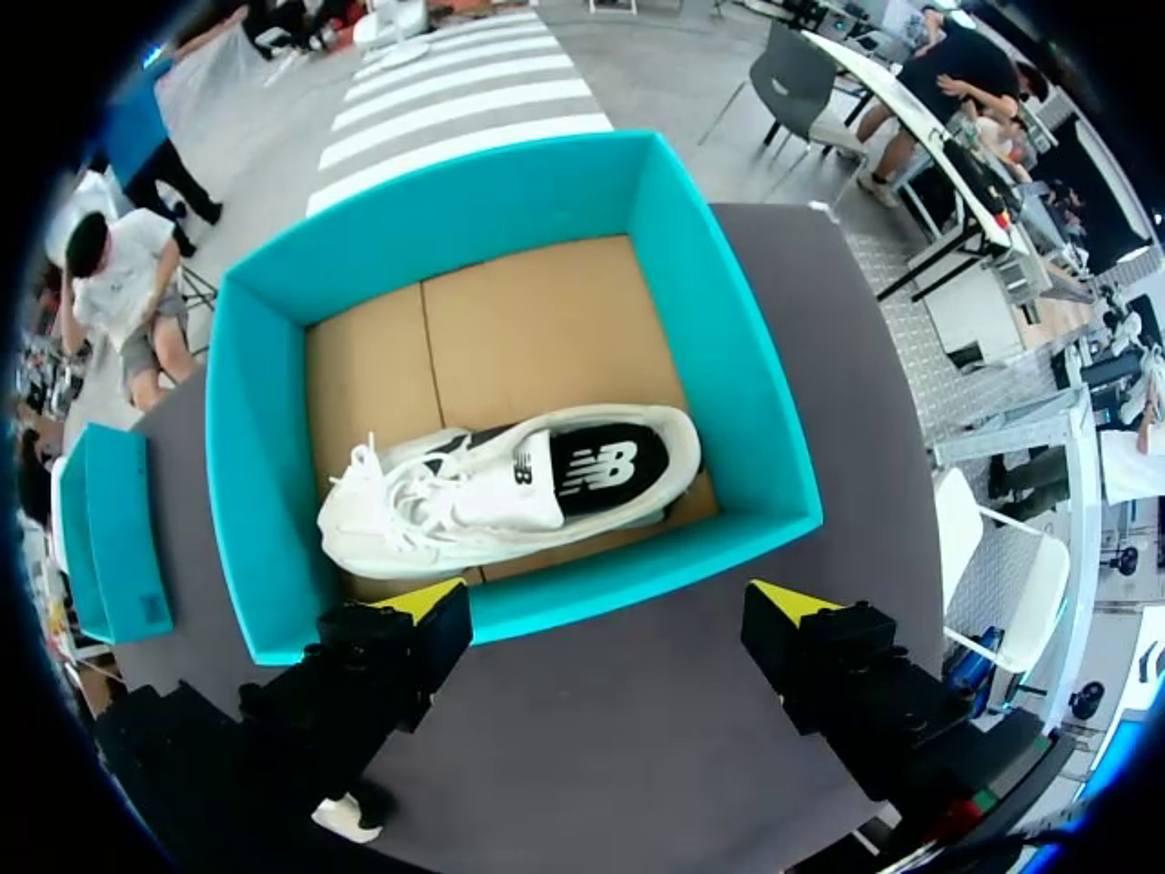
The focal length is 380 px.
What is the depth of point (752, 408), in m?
0.229
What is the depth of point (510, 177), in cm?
22.7
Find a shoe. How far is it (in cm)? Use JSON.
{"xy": [459, 499], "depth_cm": 21.0}
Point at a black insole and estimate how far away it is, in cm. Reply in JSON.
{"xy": [605, 465], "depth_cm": 27.2}
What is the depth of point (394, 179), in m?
0.190
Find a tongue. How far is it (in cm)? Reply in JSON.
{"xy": [506, 492], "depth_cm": 20.3}
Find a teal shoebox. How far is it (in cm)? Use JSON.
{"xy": [492, 204], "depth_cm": 25.0}
